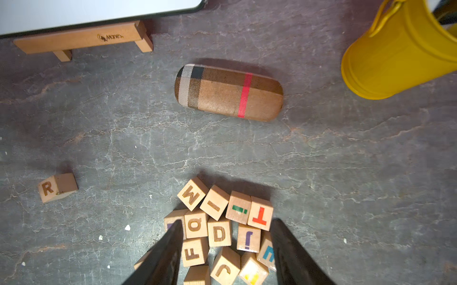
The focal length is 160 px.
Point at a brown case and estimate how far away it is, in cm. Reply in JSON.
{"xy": [234, 93], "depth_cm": 22.3}
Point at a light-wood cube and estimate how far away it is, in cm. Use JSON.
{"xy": [59, 185], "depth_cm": 24.9}
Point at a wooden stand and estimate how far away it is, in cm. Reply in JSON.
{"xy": [61, 42], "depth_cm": 23.8}
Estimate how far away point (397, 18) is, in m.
0.157
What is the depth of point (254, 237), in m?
0.213
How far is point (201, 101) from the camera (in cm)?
23.3
